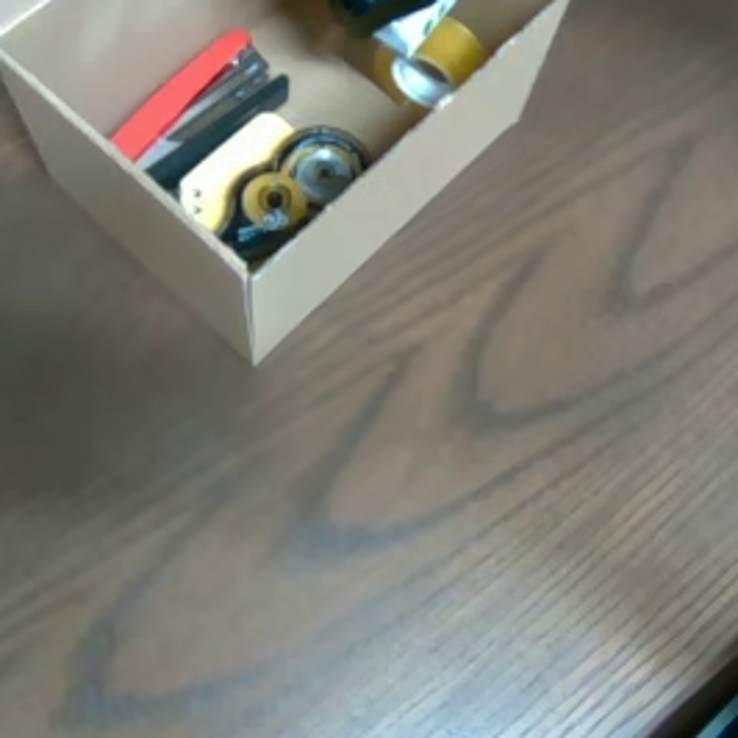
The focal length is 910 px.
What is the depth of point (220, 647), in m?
0.380
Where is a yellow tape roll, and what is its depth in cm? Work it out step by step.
Location: (423, 79)
Opposite edges: (391, 92), (464, 28)
Size in pixels = √((464 − 391)² + (92 − 28)²) = 97 px
Real size ≈ 4.8 cm
Depth = focal length × real size ÷ size in pixels = 910 × 4.8 ÷ 97 = 45.0 cm
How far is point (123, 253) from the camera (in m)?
0.420
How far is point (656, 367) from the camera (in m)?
0.437
